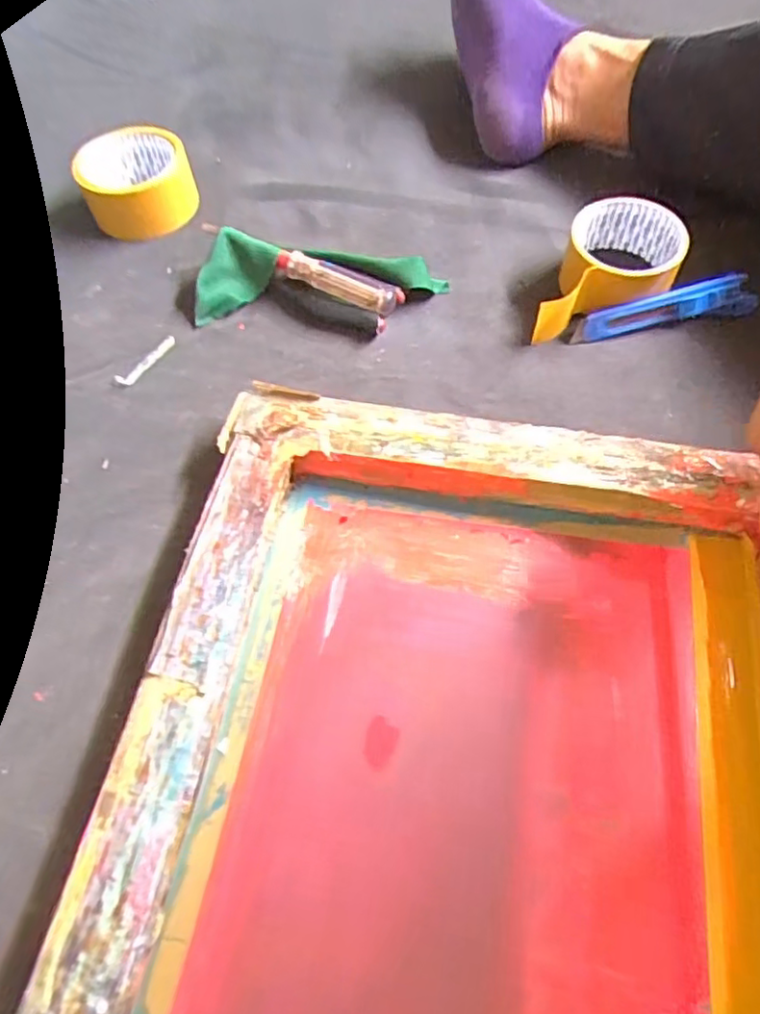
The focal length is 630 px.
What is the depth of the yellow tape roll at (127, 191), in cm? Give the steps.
Edge pixels: (118, 128), (155, 239)
Actual size parallel to the image plane ~ 10.1 cm
Size in the image = sqrt((155 - 118)**2 + (239 - 128)**2) = 117 px
Depth = focal length * actual size / size in the image = 630 * 10.1 / 117 = 54.4 cm
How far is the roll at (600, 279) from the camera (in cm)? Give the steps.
Edge pixels: (541, 303), (690, 239)
Actual size parallel to the image plane ~ 12.4 cm
Size in the image = sqrt((690 - 541)**2 + (303 - 239)**2) = 162 px
Depth = focal length * actual size / size in the image = 630 * 12.4 / 162 = 48.2 cm
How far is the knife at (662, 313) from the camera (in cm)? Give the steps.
Edge pixels: (573, 333), (756, 296)
Actual size parallel to the image plane ~ 14.0 cm
Size in the image = sqrt((756 - 573)**2 + (333 - 296)**2) = 187 px
Depth = focal length * actual size / size in the image = 630 * 14.0 / 187 = 47.2 cm
